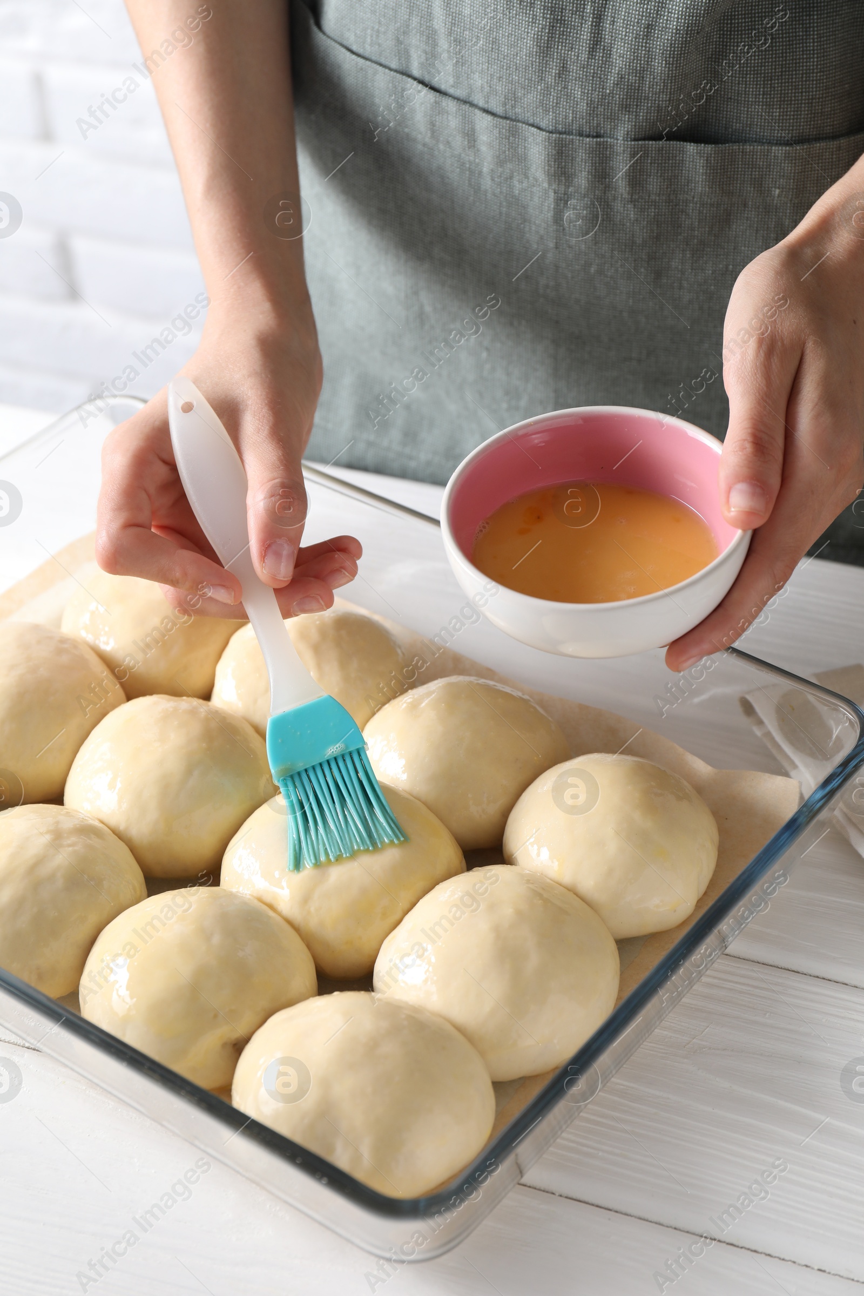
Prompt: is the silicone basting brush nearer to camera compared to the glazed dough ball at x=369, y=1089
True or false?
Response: False

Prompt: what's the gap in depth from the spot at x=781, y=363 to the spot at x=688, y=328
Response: 0.16 meters

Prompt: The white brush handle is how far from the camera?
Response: 0.60 meters

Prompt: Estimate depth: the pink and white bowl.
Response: 0.61 meters

